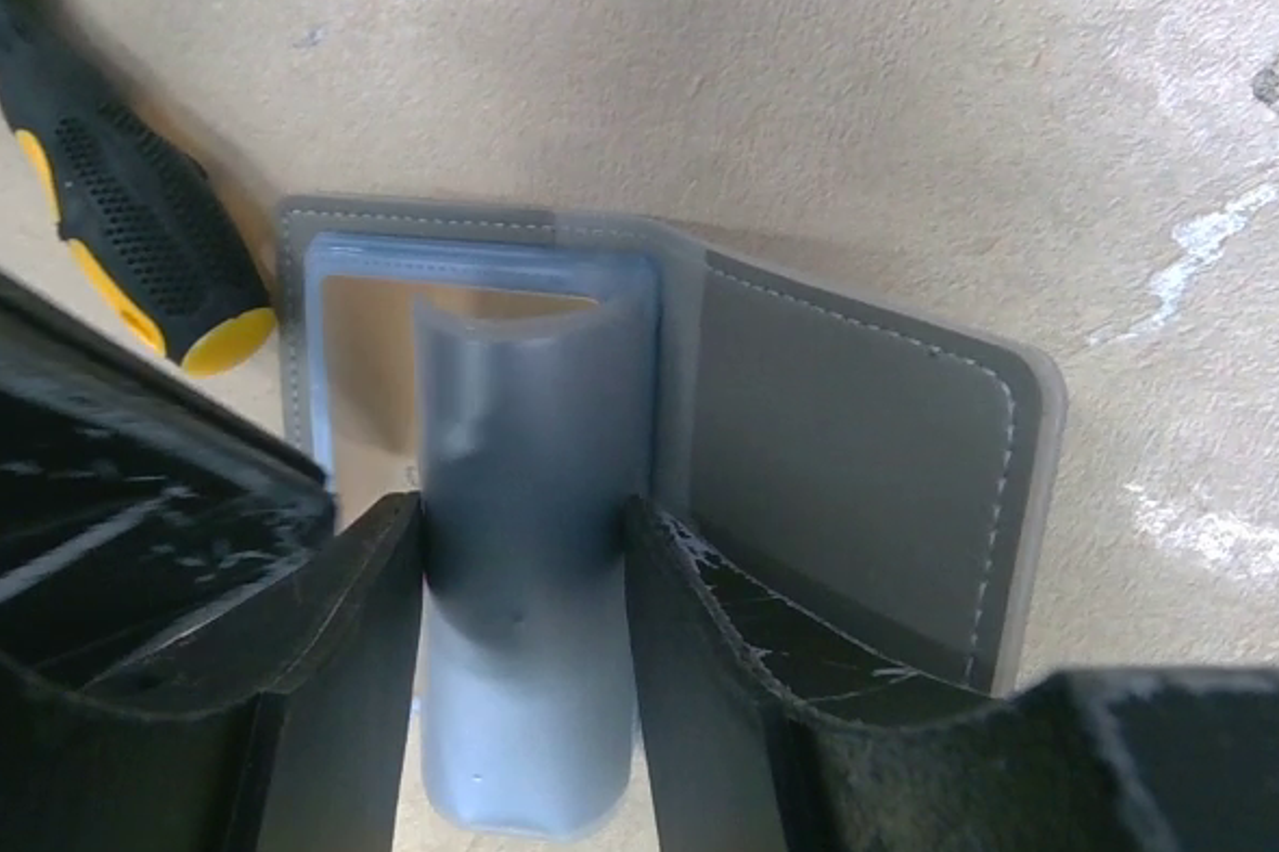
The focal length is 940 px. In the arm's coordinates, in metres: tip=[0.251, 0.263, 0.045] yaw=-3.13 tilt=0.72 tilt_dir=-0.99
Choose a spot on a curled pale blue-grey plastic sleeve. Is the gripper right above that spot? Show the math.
Curled pale blue-grey plastic sleeve: at (527, 410)
Spot straight below the gripper: (523, 524)
Error right in the picture ≈ 0.006 m
Error up in the picture ≈ 0.023 m
Picture right, in the arm's axes = (cos(yaw), sin(yaw)) = (cos(-3.13), sin(-3.13)) = (-1.000, -0.012)
Picture up, in the arm's axes = (-sin(yaw), cos(yaw)) = (0.012, -1.000)
Move = error right × picture right + error up × picture up = 0.006 × (-1.000, -0.012) + 0.023 × (0.012, -1.000) = (-0.006, -0.023) m
Target = tip + move = (0.251, 0.263) + (-0.006, -0.023) = (0.245, 0.240) m
Distance to move = √((-0.006)² + (-0.023)²) = 0.024 m
Lined up (within 0.02 m)? 0.024 ≥ 0.02, so no
